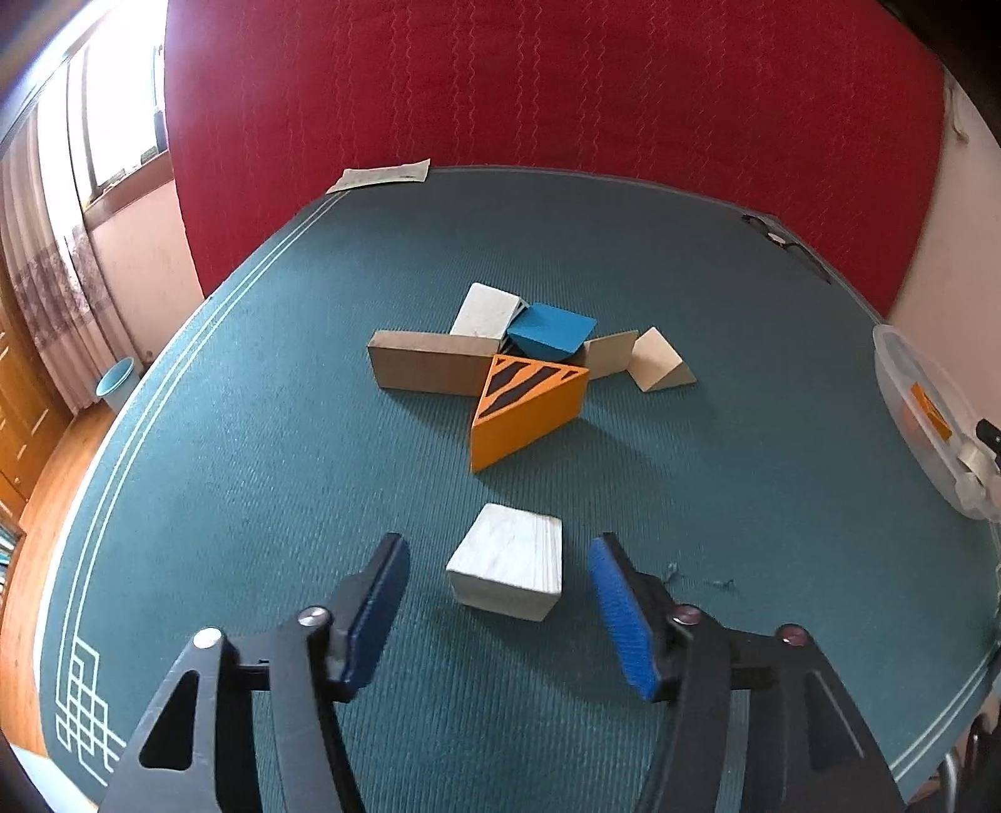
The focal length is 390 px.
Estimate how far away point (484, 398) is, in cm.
14.1
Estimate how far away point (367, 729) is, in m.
0.09
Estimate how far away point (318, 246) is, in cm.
30.3
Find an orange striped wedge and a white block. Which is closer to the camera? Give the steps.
Orange striped wedge: pixel (529, 410), depth ≈ 14.7 cm
White block: pixel (507, 563), depth ≈ 10.8 cm
Compare the depths: 10.8 < 14.7
Closer: white block
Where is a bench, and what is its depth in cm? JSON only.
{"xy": [249, 438], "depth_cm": 16.2}
